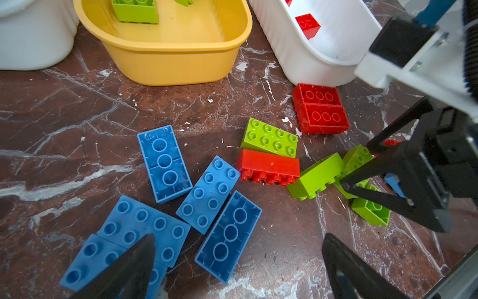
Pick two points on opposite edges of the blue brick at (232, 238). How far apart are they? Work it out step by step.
True size ≈ 3.2 cm
Edge pixels: (213, 227), (245, 245)
Size in pixels = √((245 - 213)² + (245 - 227)²) = 37 px
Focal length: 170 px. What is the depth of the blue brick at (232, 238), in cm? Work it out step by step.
Depth = focal length × true size / size in pixels = 170 × 3.2 / 37 = 14.7 cm
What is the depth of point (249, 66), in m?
0.254
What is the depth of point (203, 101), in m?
0.215
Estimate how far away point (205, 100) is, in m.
0.216
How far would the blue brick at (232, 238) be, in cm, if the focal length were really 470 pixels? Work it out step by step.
Depth = focal length × true size / size in pixels = 470 × 3.2 / 37 = 40.6 cm
